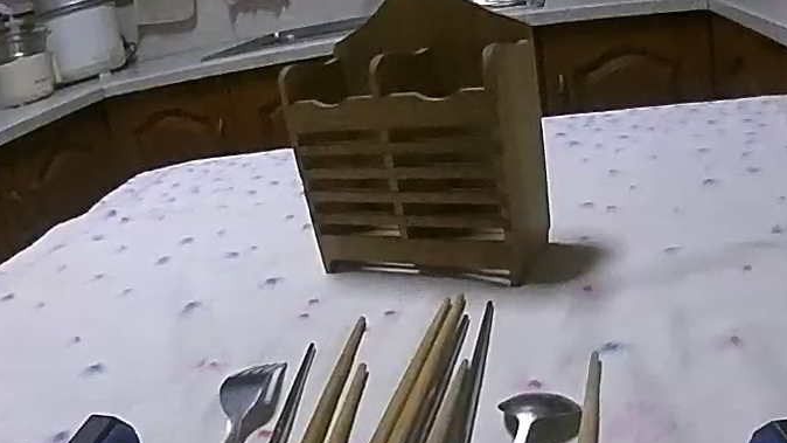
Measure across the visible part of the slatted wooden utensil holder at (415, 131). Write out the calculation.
Real size ~ 15.3 cm
Opposite edges: (292, 140), (539, 119)
Size in pixels = sqrt((539 - 292)**2 + (140 - 119)**2) = 248 px
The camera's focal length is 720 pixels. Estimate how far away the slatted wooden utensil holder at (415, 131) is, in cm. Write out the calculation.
Distance from the camera = focal length * real size / size in pixels = 720 * 15.3 / 248 = 44.4 cm
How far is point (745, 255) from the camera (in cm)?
38.9
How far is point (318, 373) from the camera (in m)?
0.352
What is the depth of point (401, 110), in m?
0.403
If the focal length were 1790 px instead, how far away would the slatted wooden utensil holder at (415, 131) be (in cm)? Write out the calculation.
Distance from the camera = focal length * real size / size in pixels = 1790 * 15.3 / 248 = 110.4 cm
